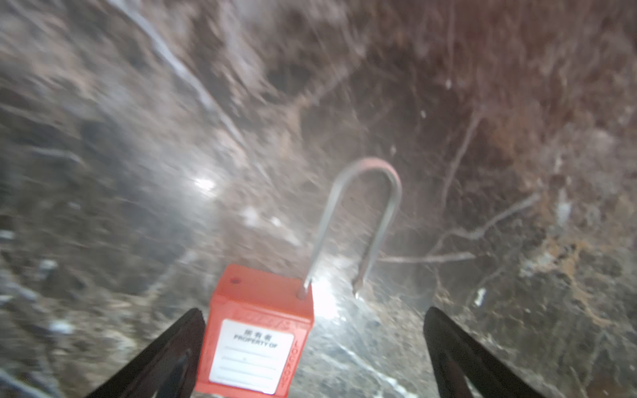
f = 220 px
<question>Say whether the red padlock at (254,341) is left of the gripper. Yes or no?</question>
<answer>Yes</answer>
